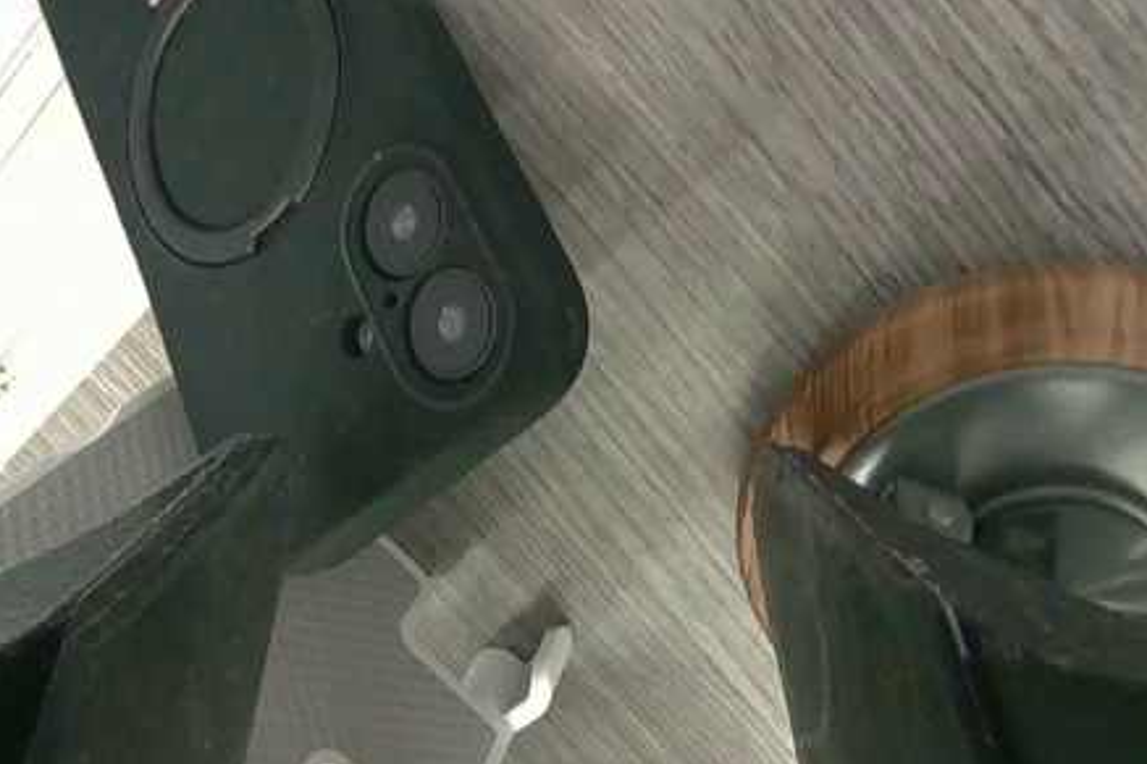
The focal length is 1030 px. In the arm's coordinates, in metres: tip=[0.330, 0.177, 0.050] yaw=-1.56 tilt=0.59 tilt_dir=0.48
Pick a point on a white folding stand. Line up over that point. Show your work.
White folding stand: at (416, 741)
Going straight down, the gripper lands at: (578, 371)
Error right in the image ≈ -0.020 m
Error up in the image ≈ -0.060 m
Image right, in the arm's axes = (cos(yaw), sin(yaw)) = (cos(-1.56), sin(-1.56)) = (0.011, -1.000)
Image up, in the arm's axes = (-sin(yaw), cos(yaw)) = (1.000, 0.011)
Move = error right · image right + error up · image up = -0.020 · (0.011, -1.000) + (-0.060) · (1.000, 0.011) = (-0.060, 0.019) m
New position = tip + move = (0.330, 0.177) + (-0.060, 0.019) = (0.270, 0.196) m
Length of the move = √((-0.060)² + 0.019²) = 0.063 m
Lined up before moving (within 0.02 m)? 0.063 ≥ 0.02, so no
